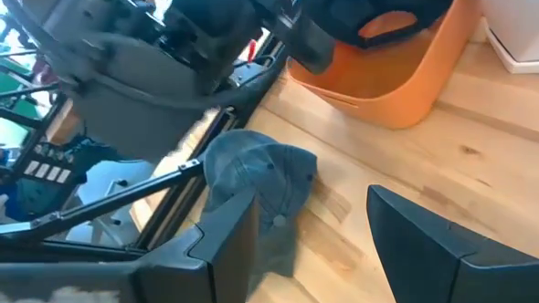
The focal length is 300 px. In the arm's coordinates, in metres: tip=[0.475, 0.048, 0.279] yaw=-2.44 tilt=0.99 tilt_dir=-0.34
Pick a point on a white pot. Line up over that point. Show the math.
White pot: at (534, 15)
Where the gripper would land: (462, 263)
Offset right in the picture ≈ 0.118 m
Offset up in the picture ≈ 0.196 m
Picture right, in the arm's axes = (cos(yaw), sin(yaw)) = (cos(-2.44), sin(-2.44)) = (-0.764, -0.645)
Picture up, in the arm's axes = (-sin(yaw), cos(yaw)) = (0.645, -0.764)
Move = offset right × picture right + offset up × picture up = 0.118 × (-0.764, -0.645) + 0.196 × (0.645, -0.764) = (0.036, -0.226) m
Target = tip + move = (0.475, 0.048) + (0.036, -0.226) = (0.511, -0.178) m
Length of the move = √(0.036² + (-0.226)²) = 0.229 m
Lined up before the move (within 0.02 m)? 0.229 ≥ 0.02, so no
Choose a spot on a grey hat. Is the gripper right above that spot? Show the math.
Grey hat: at (248, 161)
Where the gripper would land: (462, 263)
Offset right in the picture ≈ -0.233 m
Offset up in the picture ≈ 0.146 m
Picture right, in the arm's axes = (cos(yaw), sin(yaw)) = (cos(-2.44), sin(-2.44)) = (-0.764, -0.645)
Picture up, in the arm's axes = (-sin(yaw), cos(yaw)) = (0.645, -0.764)
Move = offset right × picture right + offset up × picture up = -0.233 × (-0.764, -0.645) + 0.146 × (0.645, -0.764) = (0.272, 0.039) m
Target = tip + move = (0.475, 0.048) + (0.272, 0.039) = (0.747, 0.087) m
Length of the move = √(0.272² + 0.039²) = 0.275 m
Lined up (within 0.02 m)? 0.275 ≥ 0.02, so no
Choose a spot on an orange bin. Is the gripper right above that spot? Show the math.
Orange bin: at (380, 83)
Where the gripper would land: (462, 263)
Offset right in the picture ≈ -0.055 m
Offset up in the picture ≈ 0.261 m
Picture right, in the arm's axes = (cos(yaw), sin(yaw)) = (cos(-2.44), sin(-2.44)) = (-0.764, -0.645)
Picture up, in the arm's axes = (-sin(yaw), cos(yaw)) = (0.645, -0.764)
Move = offset right × picture right + offset up × picture up = -0.055 × (-0.764, -0.645) + 0.261 × (0.645, -0.764) = (0.210, -0.164) m
Target = tip + move = (0.475, 0.048) + (0.210, -0.164) = (0.685, -0.116) m
Length of the move = √(0.210² + (-0.164)²) = 0.266 m
Lined up (within 0.02 m)? 0.266 ≥ 0.02, so no
